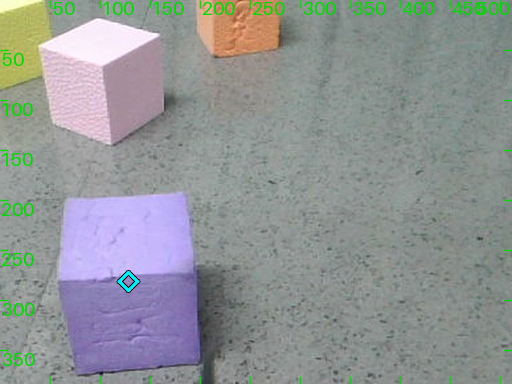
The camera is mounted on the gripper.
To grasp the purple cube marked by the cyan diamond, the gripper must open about 2.2in.
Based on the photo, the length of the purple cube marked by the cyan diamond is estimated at 3.2in.
